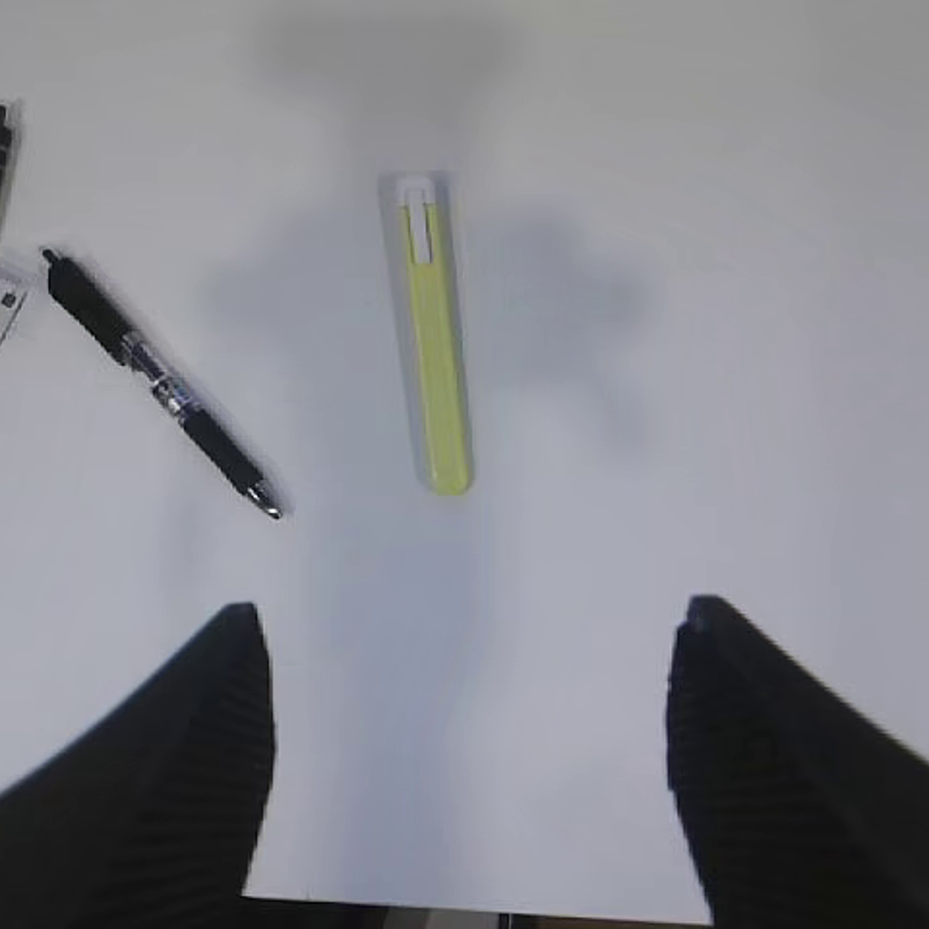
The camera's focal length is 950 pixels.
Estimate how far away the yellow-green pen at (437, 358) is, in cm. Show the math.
Actual size ~ 12.8 cm
Edge pixels: (418, 174), (451, 494)
Size in the image = sqrt((451 - 418)**2 + (494 - 174)**2) = 322 px
Depth = focal length * actual size / size in the image = 950 * 12.8 / 322 = 37.8 cm
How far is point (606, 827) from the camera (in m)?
0.366
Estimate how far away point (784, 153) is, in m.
0.376
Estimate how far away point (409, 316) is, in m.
0.385
